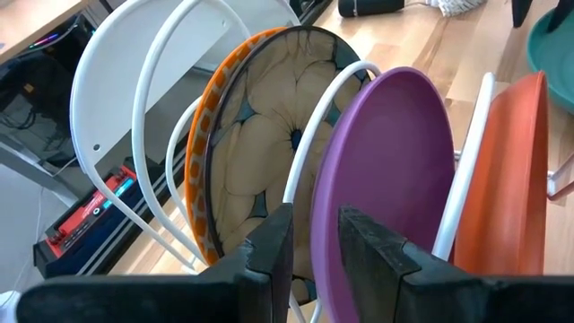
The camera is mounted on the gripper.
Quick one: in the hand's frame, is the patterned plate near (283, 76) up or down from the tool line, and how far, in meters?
Move the gripper 0.043 m up.
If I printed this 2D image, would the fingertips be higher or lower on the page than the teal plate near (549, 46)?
In the 2D image, the fingertips appear lower than the teal plate near (549, 46).
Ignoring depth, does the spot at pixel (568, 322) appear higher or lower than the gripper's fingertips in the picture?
The spot at pixel (568, 322) is lower in the picture.
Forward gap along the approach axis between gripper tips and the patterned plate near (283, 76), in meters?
Around 0.117 m forward.
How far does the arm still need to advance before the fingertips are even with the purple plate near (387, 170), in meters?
The purple plate near (387, 170): 0.111 m.
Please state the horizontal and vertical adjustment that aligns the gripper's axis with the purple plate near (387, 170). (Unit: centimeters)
It's 6.5 cm right and 2.5 cm down.
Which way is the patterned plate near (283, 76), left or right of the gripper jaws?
Should be left.
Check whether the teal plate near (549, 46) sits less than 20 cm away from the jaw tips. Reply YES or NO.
NO
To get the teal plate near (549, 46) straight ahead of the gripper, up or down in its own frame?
It's up in the gripper's frame.
